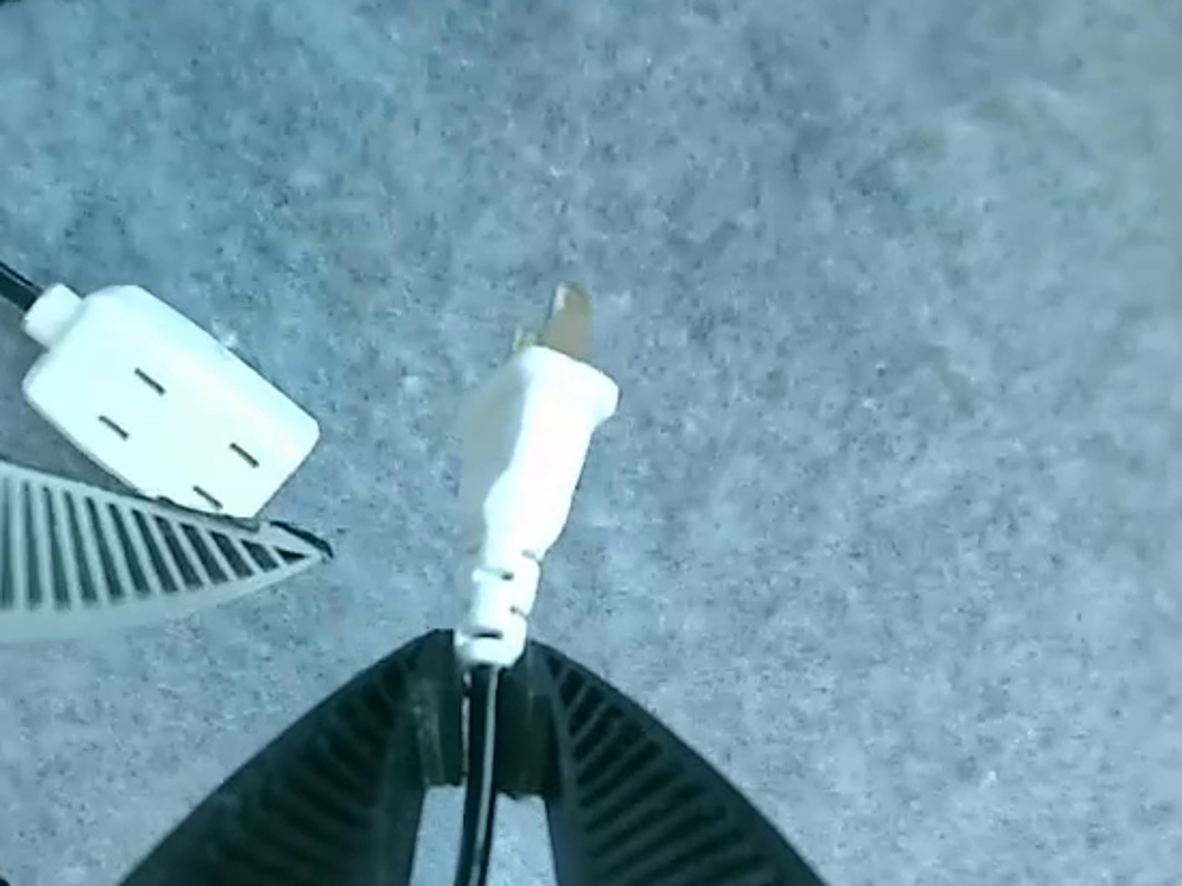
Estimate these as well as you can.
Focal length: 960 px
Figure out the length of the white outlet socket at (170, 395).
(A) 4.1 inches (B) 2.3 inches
B
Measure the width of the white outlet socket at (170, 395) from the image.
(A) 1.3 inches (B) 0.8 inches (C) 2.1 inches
A
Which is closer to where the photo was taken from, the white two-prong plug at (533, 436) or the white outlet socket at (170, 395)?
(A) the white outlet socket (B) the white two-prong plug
B
